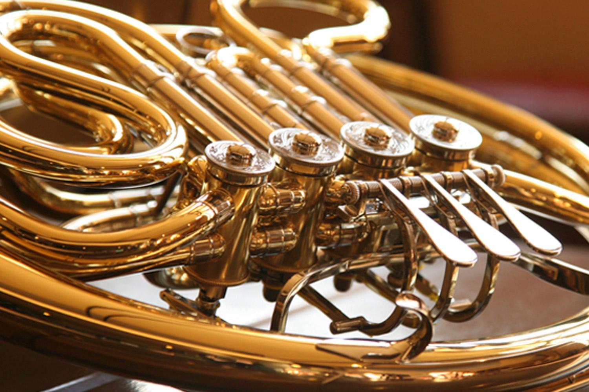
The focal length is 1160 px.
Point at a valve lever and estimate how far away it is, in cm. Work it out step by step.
Position in the image: (429, 228)
Edges: (379, 181), (472, 264)
Span in pixels = sqrt((472 - 379)**2 + (264 - 181)**2) = 125 px
Actual span ~ 6.2 cm
Distance = focal length * actual span / span in pixels = 1160 * 6.2 / 125 = 57.5 cm
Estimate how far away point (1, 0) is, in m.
0.734
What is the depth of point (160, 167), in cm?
61.6
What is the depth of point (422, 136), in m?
0.698
